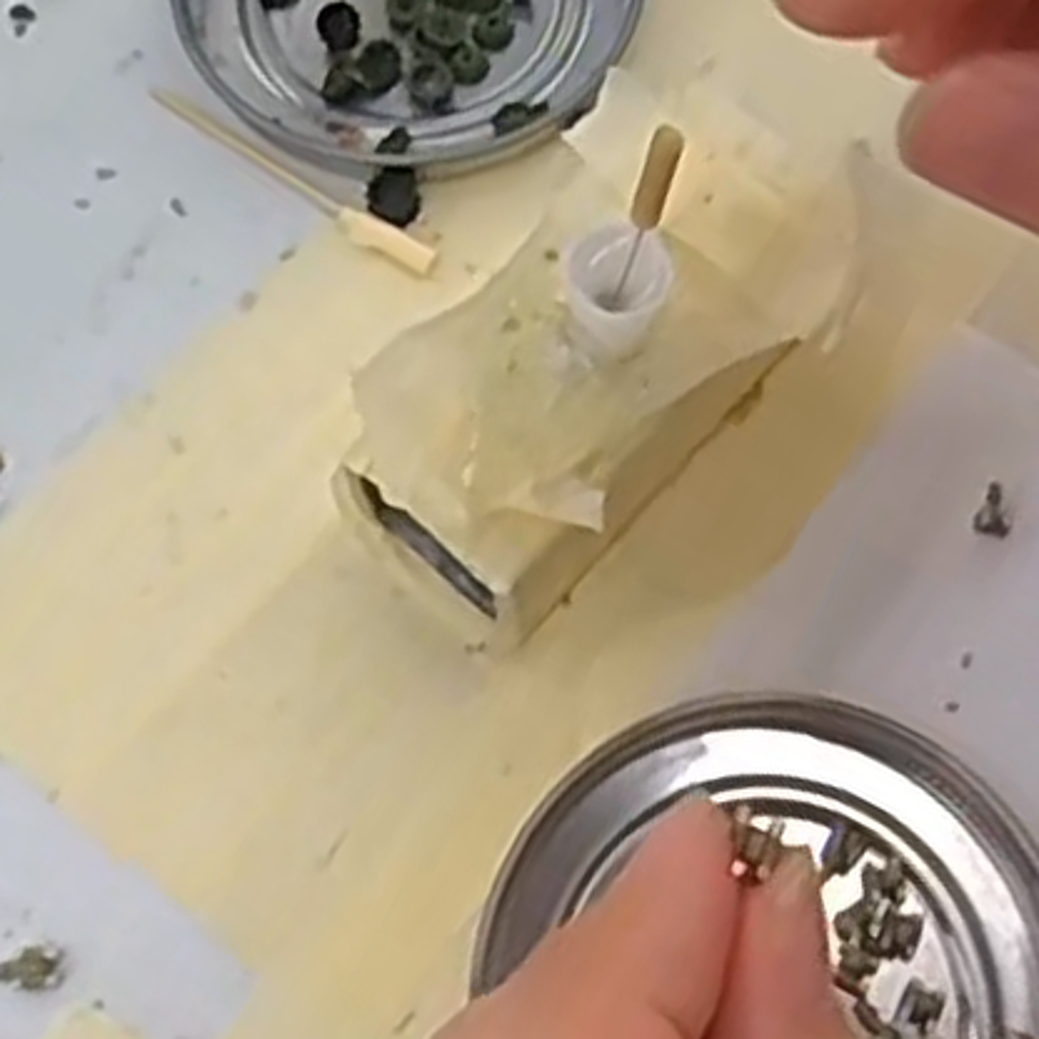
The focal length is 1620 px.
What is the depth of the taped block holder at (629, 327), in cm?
23.3
